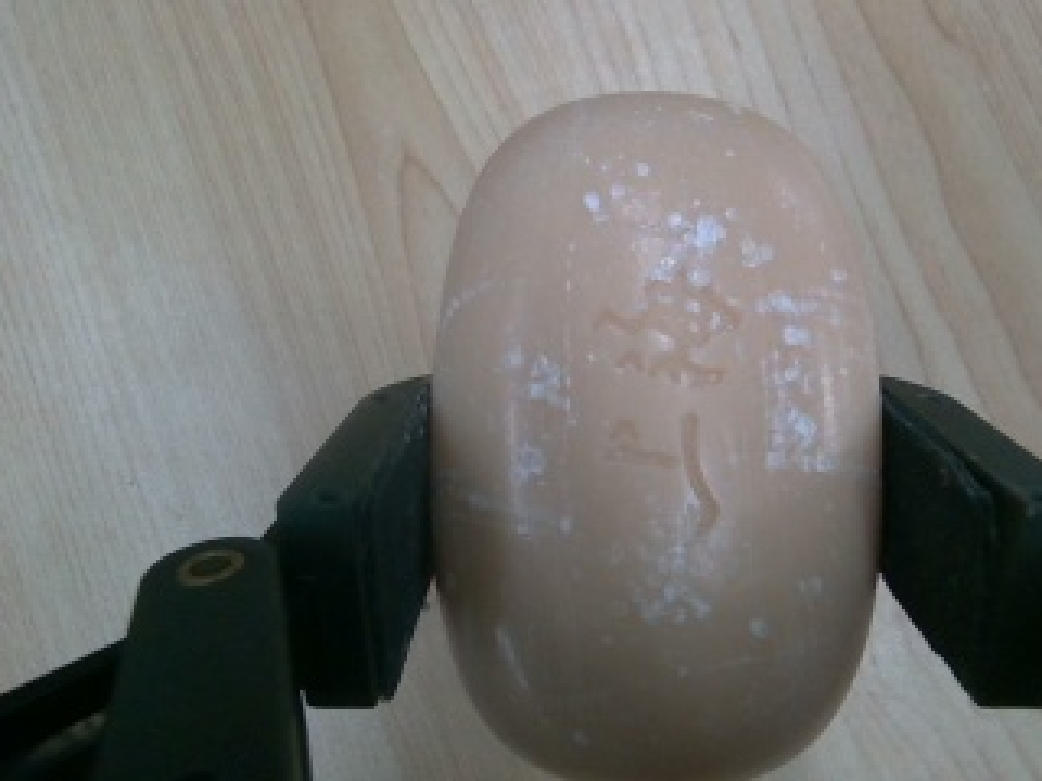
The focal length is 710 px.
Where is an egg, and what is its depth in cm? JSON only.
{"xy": [656, 447], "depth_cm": 7.3}
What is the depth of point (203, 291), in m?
0.156
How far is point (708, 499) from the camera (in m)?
0.073
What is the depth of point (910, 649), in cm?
15.0
